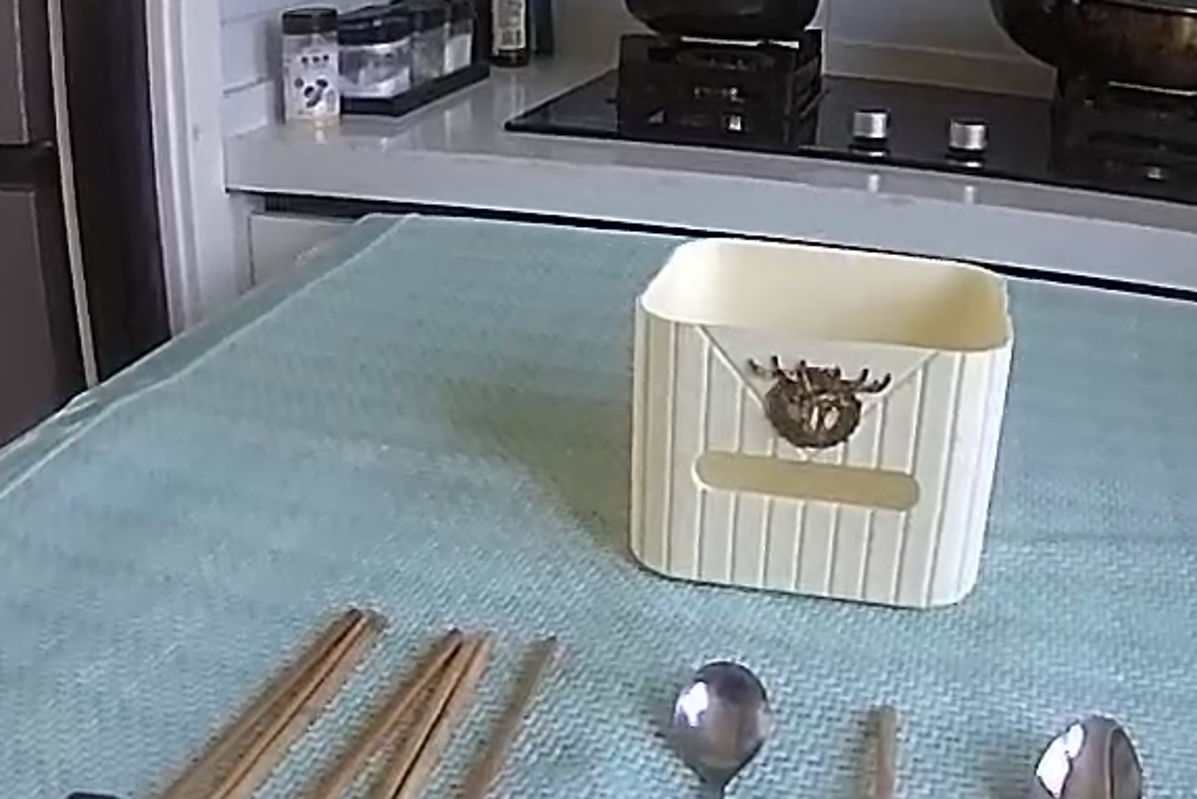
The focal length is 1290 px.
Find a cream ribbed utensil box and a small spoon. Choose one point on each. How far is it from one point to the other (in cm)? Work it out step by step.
Cream ribbed utensil box: at (816, 395), depth ≈ 53.8 cm
Small spoon: at (724, 714), depth ≈ 47.2 cm
Difference across the image ≈ 12.7 cm
Depth difference = 53.8 − 47.2 = 6.6 cm
Straight-line distance = √(difference across the image² + depth difference²) = √(12.7² + 6.6²) = 14.3 cm
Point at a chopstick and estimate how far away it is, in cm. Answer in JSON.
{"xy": [480, 781], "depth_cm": 45.0}
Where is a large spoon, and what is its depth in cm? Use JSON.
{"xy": [1083, 781], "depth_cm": 43.4}
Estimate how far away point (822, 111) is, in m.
1.30
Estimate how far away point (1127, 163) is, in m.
1.14
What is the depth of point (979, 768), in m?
0.47
